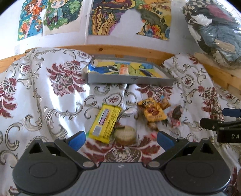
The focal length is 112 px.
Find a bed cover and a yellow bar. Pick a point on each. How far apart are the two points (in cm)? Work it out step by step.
Bed cover: pixel (44, 96), depth ≈ 24.2 cm
Yellow bar: pixel (104, 122), depth ≈ 27.3 cm
Offset across the image ≈ 17.1 cm
Depth offset = 27.3 − 24.2 = 3.1 cm
Straight-line distance = √(offset across the image² + depth offset²) = √(17.1² + 3.1²) = 17.4 cm
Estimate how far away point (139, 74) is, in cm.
51.0
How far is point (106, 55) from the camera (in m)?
0.57
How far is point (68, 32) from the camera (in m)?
0.51
